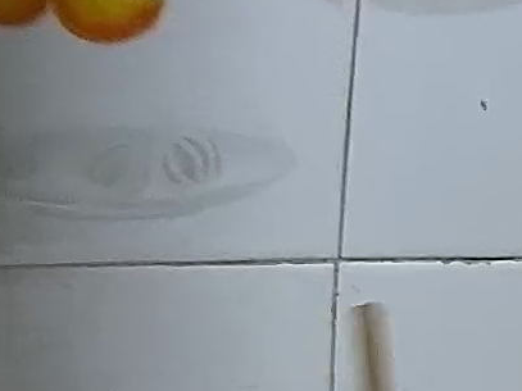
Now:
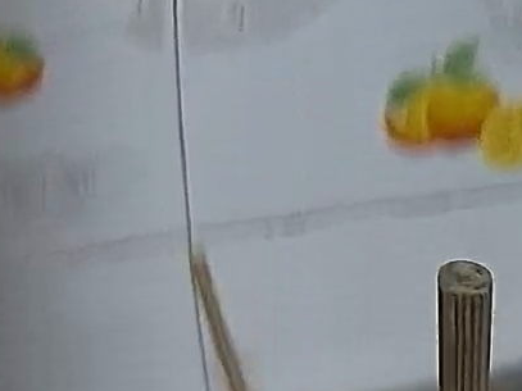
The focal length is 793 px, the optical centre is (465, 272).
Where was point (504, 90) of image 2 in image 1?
out of view
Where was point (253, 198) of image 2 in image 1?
[431, 218]
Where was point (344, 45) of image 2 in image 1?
out of view
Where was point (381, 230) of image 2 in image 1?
out of view
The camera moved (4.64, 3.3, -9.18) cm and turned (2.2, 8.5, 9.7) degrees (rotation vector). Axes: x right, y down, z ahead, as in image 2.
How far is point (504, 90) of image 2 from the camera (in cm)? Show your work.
Match in image 1: out of view, so can't triangulate
Depth ≈ 40.9 cm
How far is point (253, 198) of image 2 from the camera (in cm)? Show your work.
Match in image 1: (431, 218)
Lens distortion: too large to triangulate
Depth ≈ 36.8 cm
